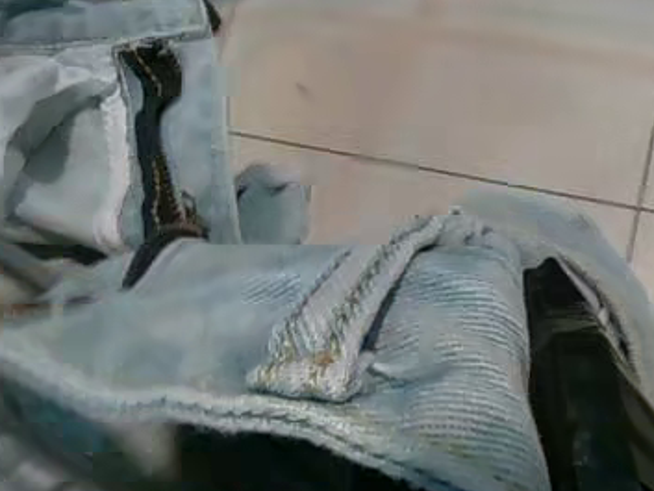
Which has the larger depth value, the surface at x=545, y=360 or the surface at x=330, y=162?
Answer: surface at x=330, y=162
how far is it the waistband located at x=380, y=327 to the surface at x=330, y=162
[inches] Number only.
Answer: 30.0
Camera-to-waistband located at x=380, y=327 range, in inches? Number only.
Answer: 3.0
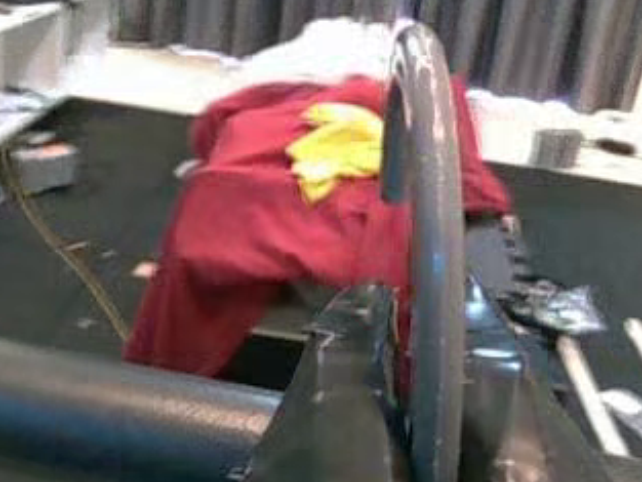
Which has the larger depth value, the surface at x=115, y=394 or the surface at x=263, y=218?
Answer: surface at x=263, y=218
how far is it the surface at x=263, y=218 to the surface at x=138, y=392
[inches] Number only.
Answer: 42.5
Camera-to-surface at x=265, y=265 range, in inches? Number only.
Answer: 45.5
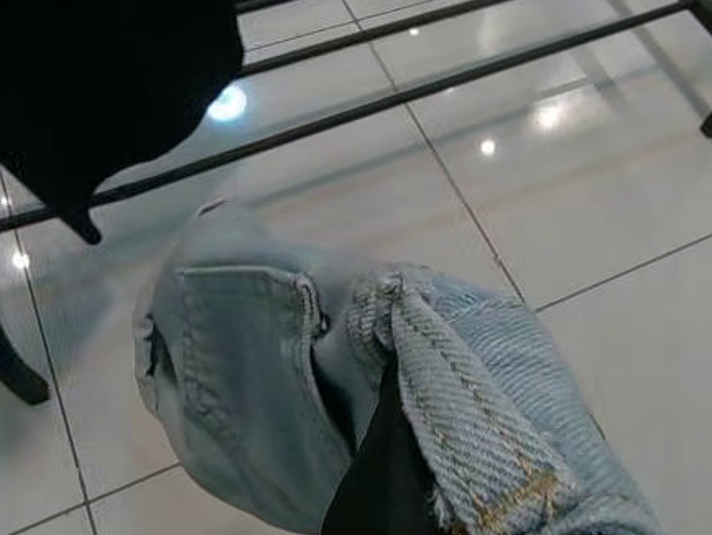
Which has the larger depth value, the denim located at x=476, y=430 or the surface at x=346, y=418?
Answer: surface at x=346, y=418
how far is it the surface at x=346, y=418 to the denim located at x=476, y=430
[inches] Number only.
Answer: 2.2
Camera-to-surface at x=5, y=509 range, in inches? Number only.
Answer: 26.7
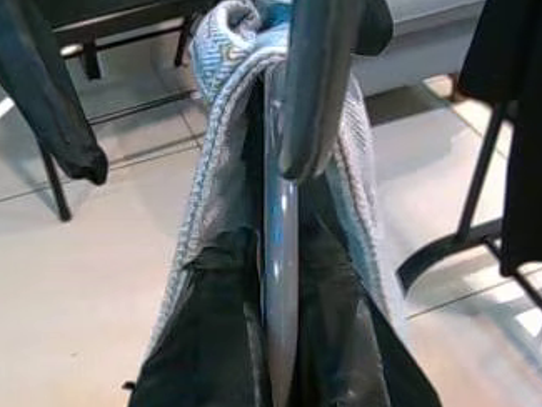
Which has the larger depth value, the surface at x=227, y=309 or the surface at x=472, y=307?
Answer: surface at x=472, y=307
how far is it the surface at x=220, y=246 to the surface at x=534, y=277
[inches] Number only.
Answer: 42.9
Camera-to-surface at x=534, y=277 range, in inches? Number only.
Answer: 42.8
